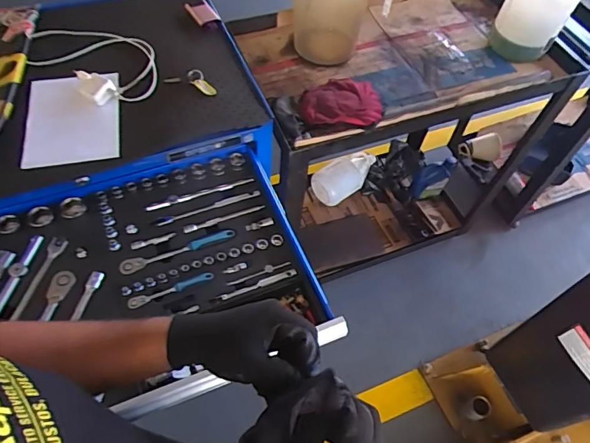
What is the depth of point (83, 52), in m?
0.851
